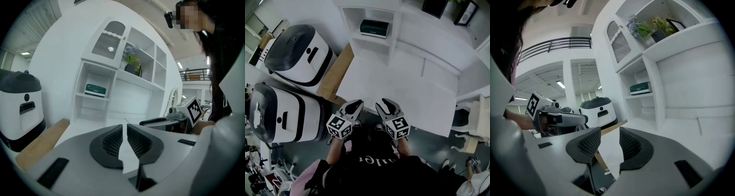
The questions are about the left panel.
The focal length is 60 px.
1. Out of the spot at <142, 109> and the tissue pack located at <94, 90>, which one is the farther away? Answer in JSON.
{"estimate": "spot at <142, 109>"}
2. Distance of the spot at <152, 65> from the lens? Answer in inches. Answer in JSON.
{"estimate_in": 24.0}
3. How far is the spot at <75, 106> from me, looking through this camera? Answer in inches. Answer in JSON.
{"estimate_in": 15.1}
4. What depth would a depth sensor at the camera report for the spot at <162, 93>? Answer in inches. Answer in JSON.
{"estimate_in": 29.6}
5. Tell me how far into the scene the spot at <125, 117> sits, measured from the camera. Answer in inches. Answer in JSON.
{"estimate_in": 31.0}
